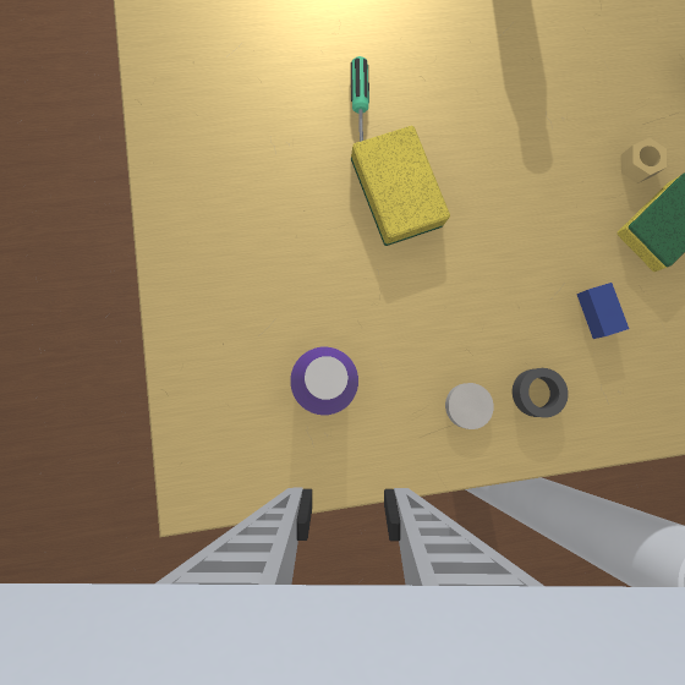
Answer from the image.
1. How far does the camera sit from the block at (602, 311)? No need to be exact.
approx. 48 cm
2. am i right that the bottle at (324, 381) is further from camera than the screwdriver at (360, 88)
nope
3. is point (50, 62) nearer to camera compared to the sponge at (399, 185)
nope
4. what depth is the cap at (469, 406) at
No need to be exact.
approx. 47 cm
